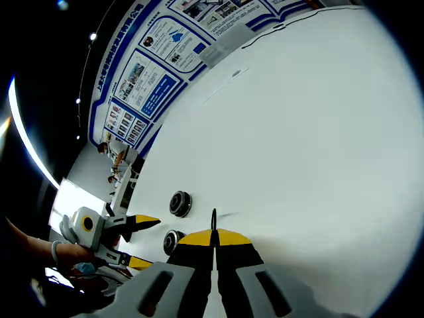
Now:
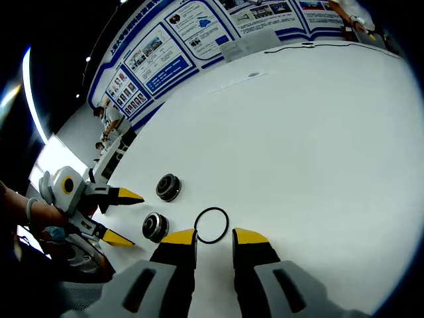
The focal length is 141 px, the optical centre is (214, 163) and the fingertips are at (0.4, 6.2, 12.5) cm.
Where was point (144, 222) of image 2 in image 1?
[164, 241]
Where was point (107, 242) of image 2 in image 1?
[134, 268]
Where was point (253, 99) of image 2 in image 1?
[241, 98]
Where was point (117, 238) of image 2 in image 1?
[142, 262]
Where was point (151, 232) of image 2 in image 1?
[171, 249]
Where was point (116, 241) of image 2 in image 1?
[142, 266]
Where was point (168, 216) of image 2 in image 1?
[184, 231]
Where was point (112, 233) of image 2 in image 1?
[137, 259]
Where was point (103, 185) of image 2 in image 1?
[120, 216]
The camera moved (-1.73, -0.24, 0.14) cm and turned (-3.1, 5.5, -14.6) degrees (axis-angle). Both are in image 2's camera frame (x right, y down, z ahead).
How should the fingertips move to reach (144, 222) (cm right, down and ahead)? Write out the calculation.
Match in image 1: (164, 241)
Lens distortion: too large to triangulate
Estimated depth ≈ 17.5 cm
Right of the camera ≈ -10.3 cm
Down from the camera ≈ 8.6 cm
Offset = (right, down, depth) − fingertips = (-10.3, 8.6, 17.5) − (0.4, 6.2, 12.5) = (-10.7, 2.4, 5.0) cm
Is that point where the fingertips would close? no
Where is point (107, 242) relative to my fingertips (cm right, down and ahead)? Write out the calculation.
Match in image 1: (134, 268)
Lens distortion: too large to triangulate
Estimated depth ≈ 13.6 cm
Right of the camera ≈ -15.7 cm
Down from the camera ≈ 11.5 cm
Offset = (right, down, depth) − fingertips = (-15.7, 11.5, 13.6) − (0.4, 6.2, 12.5) = (-16.1, 5.3, 1.1) cm
Is that point where the fingertips would close? no
